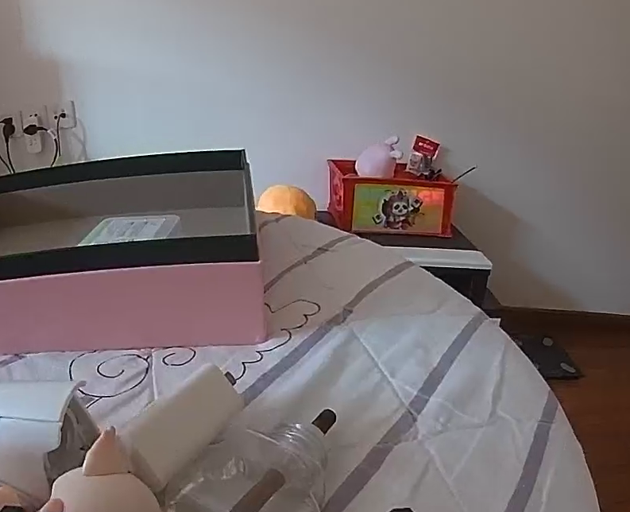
Which is closer to where the photo was taken from, pixel (133,50) or pixel (522,95)? Tell me briefly.
Of pixel (133,50) and pixel (522,95), the one in front from the camera's view is pixel (133,50).
Which is closer to where the photo was taken from, pixel (519,380) or pixel (161,164)? Tell me briefly.
Of pixel (519,380) and pixel (161,164), the one in front from the camera's view is pixel (519,380).
Quick sanity check: pixel (274,24) more than 0.7 m out from the camera? Reply YES or NO.
YES
From the camera, how far is pixel (595,390)? A rough figure will do. Tell me briefly.
In camera coordinates, pixel (595,390) has a depth of 1.5 m.
Straight-line distance, pixel (274,24) to pixel (442,233)? A rough figure will do. Tell me briefly.
The 3D distance between pixel (274,24) and pixel (442,233) comes to 0.8 m.
